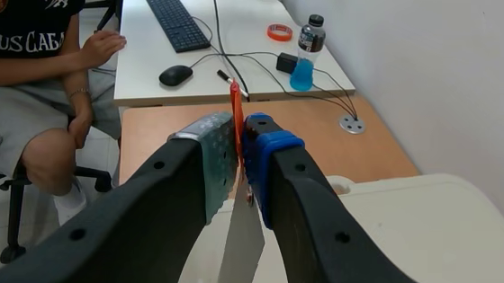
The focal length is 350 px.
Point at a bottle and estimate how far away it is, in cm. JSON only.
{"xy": [311, 39], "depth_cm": 92.2}
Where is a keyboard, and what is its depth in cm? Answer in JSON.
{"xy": [185, 37], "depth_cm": 112.2}
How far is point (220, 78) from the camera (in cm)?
101.1
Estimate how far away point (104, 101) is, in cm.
112.3
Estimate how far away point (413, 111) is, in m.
0.888
